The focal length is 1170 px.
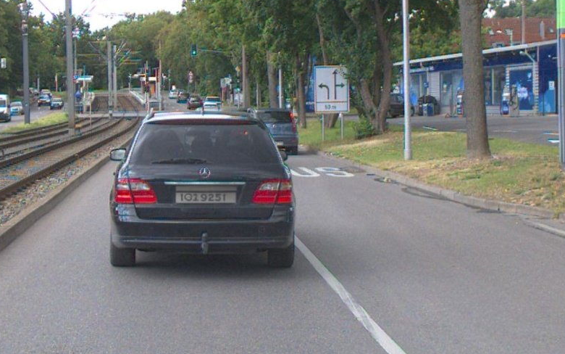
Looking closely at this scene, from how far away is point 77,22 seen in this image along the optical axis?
195 ft

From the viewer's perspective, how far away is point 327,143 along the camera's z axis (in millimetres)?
40590

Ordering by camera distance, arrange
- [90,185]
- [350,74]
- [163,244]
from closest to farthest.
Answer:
[163,244] → [90,185] → [350,74]

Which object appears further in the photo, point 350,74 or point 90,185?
point 350,74

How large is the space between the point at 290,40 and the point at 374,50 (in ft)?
47.5

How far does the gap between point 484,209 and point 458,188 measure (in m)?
2.26

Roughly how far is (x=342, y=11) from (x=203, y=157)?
33054 mm

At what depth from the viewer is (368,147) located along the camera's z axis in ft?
118

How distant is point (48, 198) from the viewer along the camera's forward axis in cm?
1790

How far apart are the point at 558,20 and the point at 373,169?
9045 mm

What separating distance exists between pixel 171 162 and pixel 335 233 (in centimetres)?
482

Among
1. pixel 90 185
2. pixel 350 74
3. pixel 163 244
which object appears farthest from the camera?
pixel 350 74

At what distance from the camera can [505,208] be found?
1780 centimetres

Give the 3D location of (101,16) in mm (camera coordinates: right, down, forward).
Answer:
(-9462, -7991, 60387)

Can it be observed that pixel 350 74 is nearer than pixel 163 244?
No

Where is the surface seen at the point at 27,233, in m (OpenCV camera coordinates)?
(-3.08, 0.66, 14.06)

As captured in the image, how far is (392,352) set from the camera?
768cm

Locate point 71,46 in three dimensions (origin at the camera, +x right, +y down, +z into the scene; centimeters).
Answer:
(-1091, -643, 5976)

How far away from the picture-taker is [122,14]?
5944cm

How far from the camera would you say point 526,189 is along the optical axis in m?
18.5

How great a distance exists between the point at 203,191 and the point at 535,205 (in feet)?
26.8

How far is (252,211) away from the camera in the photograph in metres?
10.3
